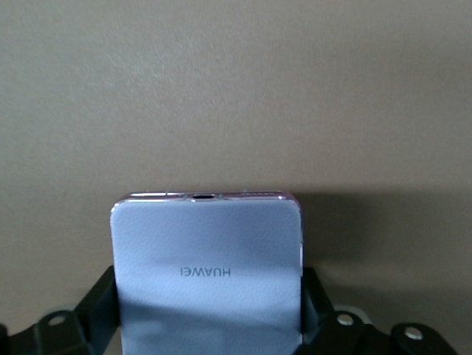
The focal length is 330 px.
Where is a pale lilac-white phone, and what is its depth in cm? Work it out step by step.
Location: (209, 262)
Opposite edges: (115, 273), (301, 273)
Apparent size = 301 - 115 = 186 px
True size ≈ 7.1 cm
Depth = focal length × true size / apparent size = 330 × 7.1 / 186 = 12.6 cm
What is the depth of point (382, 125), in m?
0.15
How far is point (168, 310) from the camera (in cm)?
12.9
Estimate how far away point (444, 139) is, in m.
0.14
